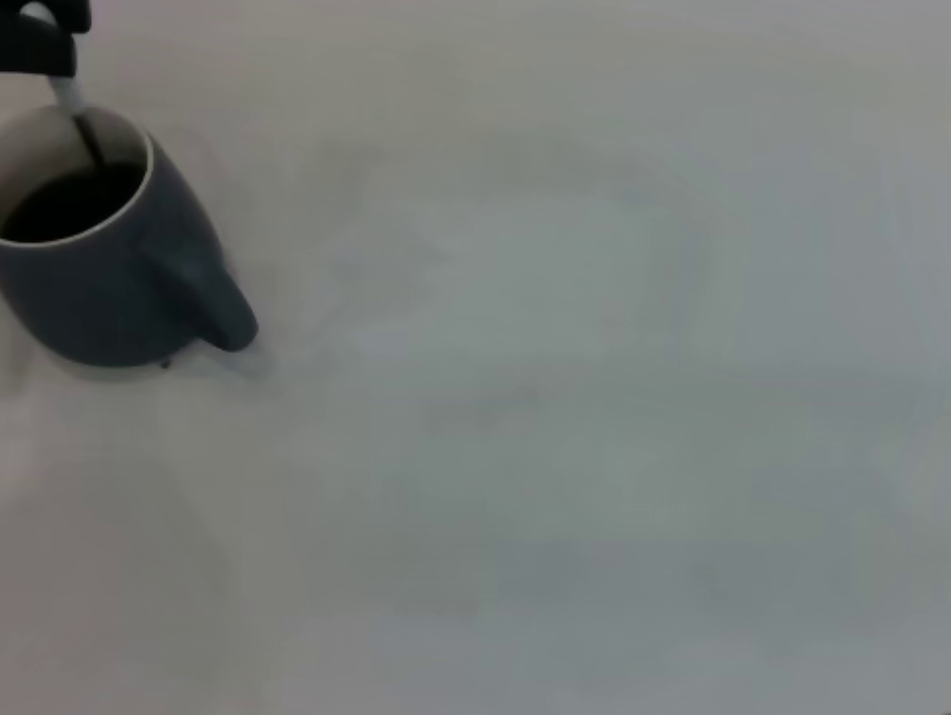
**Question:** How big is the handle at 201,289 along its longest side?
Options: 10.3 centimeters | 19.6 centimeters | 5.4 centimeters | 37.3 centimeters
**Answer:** 5.4 centimeters

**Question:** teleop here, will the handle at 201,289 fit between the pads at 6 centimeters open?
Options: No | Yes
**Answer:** Yes

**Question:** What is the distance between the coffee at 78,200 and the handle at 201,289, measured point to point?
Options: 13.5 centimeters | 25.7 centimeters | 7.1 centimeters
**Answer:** 7.1 centimeters

